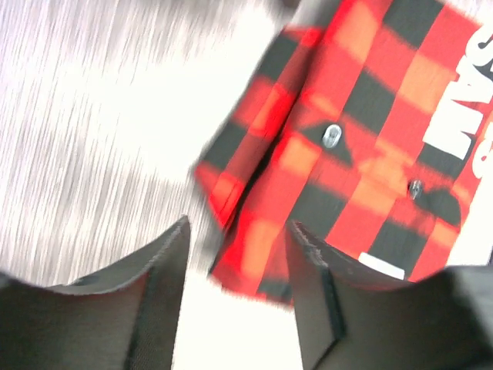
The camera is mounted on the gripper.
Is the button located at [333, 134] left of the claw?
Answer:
Nope
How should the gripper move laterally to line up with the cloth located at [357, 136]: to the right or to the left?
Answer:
Right
